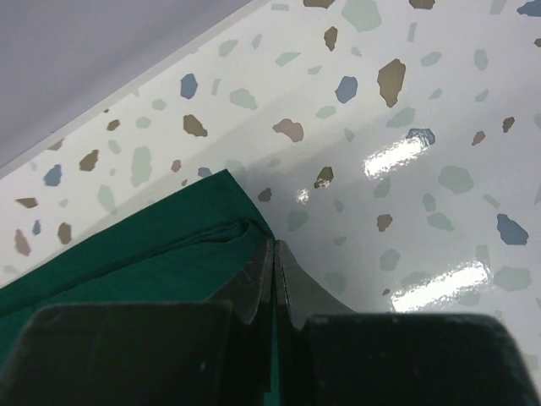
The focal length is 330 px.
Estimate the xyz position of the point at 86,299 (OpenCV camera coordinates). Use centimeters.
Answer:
(-13.6, 6.5, 23.4)

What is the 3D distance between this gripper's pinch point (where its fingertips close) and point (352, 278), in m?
0.080

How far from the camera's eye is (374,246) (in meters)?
0.204

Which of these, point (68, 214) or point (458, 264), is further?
point (68, 214)

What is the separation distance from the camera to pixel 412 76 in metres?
0.192

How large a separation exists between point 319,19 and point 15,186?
24.6 centimetres

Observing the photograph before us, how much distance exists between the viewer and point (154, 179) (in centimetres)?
22.5

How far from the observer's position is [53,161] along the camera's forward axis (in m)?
0.238

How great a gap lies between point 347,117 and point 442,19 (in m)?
0.076

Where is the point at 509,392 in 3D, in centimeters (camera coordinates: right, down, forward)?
(2.1, 1.6, 2.9)

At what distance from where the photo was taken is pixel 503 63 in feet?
0.602

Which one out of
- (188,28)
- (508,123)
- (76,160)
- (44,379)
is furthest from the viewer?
(76,160)

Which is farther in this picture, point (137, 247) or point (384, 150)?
point (137, 247)

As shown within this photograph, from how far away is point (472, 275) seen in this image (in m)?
0.195

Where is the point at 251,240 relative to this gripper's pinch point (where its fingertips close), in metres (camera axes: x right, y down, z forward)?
(-0.015, 0.003, 0.062)

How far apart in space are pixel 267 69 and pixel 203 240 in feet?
0.379

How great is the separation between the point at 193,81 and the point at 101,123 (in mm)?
74

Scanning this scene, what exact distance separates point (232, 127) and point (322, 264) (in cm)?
10.4

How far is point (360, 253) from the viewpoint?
0.206 m

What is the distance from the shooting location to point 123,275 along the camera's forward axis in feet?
0.747

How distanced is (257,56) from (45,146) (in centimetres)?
16.7

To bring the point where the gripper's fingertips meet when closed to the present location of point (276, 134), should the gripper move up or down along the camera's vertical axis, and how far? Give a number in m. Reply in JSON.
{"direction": "up", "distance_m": 0.064}

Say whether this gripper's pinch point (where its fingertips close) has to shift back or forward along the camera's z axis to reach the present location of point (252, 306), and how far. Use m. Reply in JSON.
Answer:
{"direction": "back", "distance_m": 0.074}

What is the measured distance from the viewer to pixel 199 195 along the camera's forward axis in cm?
21.6

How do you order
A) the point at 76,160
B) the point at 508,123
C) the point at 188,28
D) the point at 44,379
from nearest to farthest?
the point at 44,379
the point at 508,123
the point at 188,28
the point at 76,160

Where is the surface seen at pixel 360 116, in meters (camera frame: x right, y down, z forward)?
(0.050, -0.055, 0.199)

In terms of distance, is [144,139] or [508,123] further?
[144,139]
